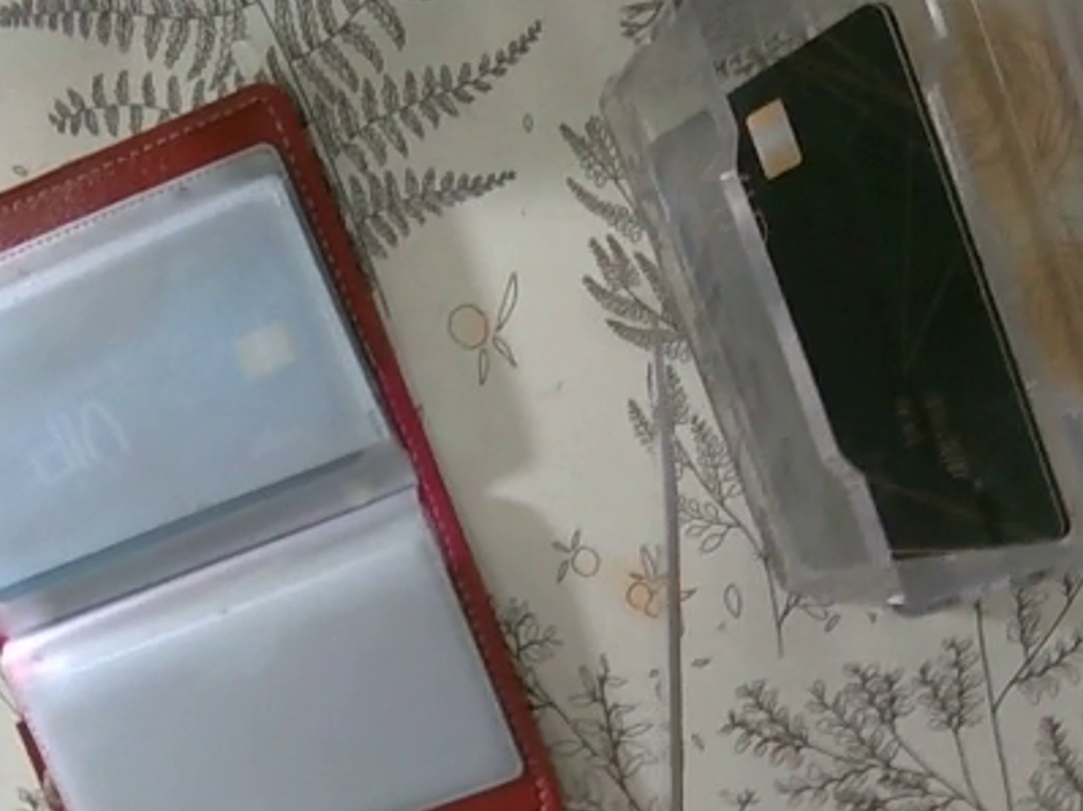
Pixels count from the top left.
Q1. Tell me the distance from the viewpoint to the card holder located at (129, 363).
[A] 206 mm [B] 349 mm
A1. A

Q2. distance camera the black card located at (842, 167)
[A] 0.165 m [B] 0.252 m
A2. A

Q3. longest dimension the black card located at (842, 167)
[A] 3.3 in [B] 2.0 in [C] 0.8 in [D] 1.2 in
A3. A

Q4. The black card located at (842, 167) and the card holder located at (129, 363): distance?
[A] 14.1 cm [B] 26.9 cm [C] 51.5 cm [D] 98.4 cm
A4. A

